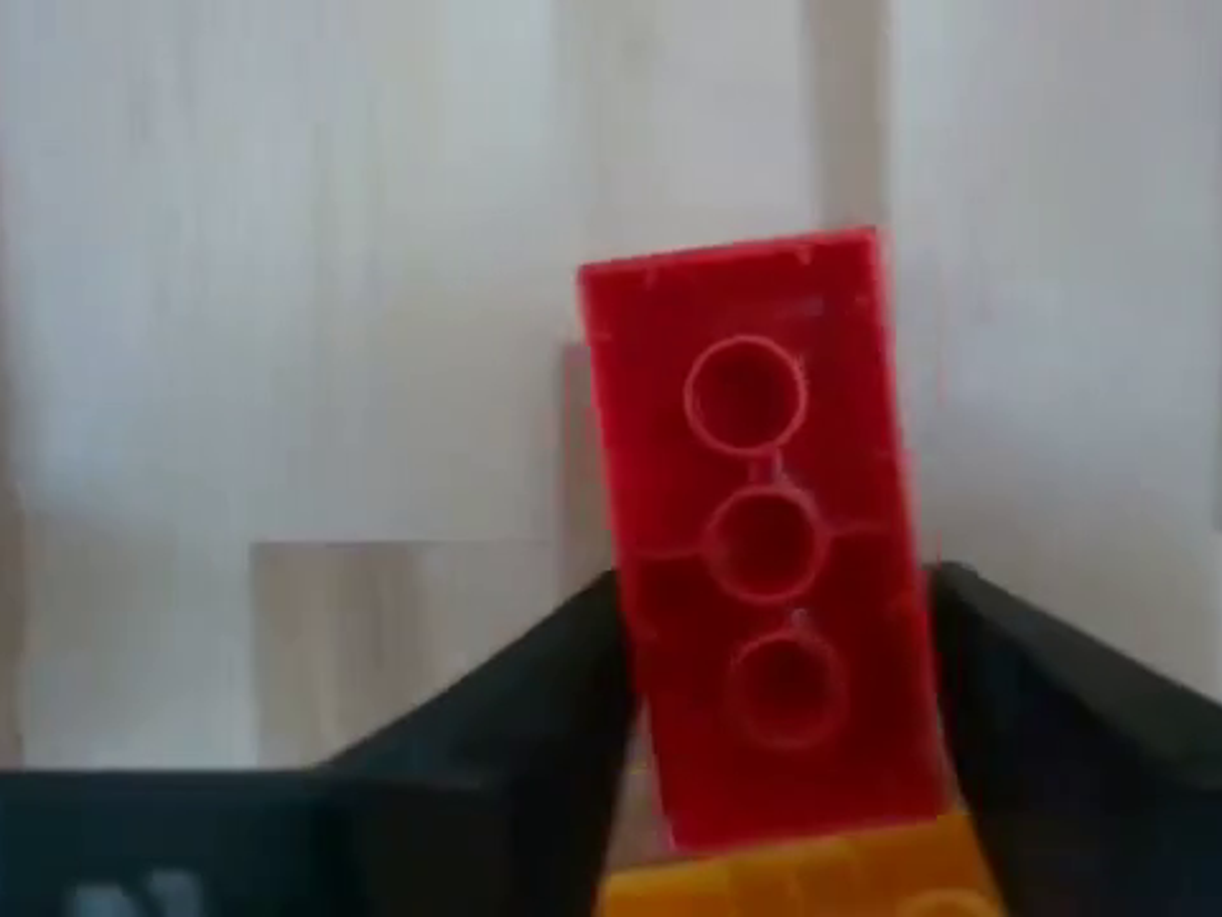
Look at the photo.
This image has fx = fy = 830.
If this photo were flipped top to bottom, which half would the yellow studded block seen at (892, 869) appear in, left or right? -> right
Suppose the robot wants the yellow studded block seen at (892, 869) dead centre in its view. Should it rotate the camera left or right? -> right
